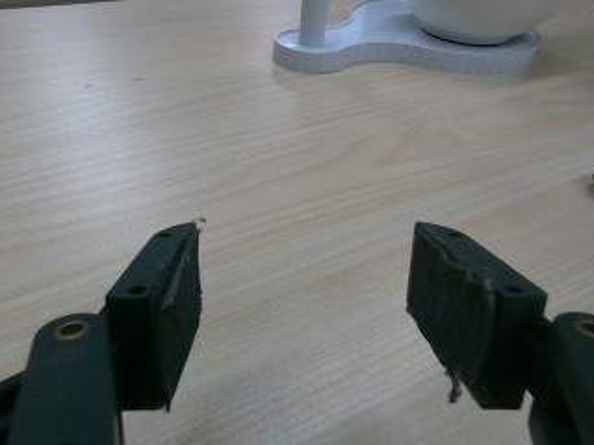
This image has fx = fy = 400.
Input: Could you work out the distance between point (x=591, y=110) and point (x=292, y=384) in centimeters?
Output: 30.1 centimeters
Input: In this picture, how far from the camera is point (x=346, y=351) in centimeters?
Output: 13.6 centimeters
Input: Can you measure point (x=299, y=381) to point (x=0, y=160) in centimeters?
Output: 18.3 centimeters
